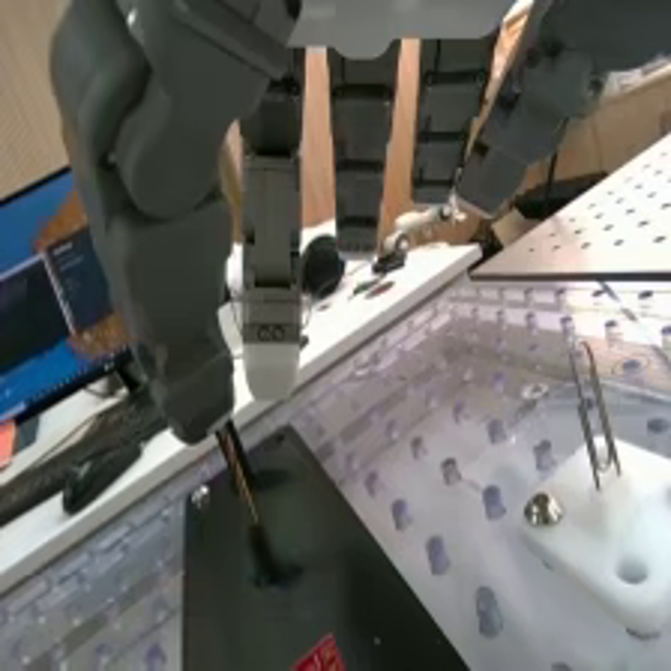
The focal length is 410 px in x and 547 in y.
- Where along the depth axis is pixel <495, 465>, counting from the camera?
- 0.154 metres
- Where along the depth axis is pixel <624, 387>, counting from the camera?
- 0.155 metres
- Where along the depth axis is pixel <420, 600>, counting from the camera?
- 0.122 metres
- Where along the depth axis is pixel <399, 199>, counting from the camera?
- 2.763 metres
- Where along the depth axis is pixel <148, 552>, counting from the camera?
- 0.221 metres
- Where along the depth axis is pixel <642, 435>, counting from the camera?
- 0.133 metres
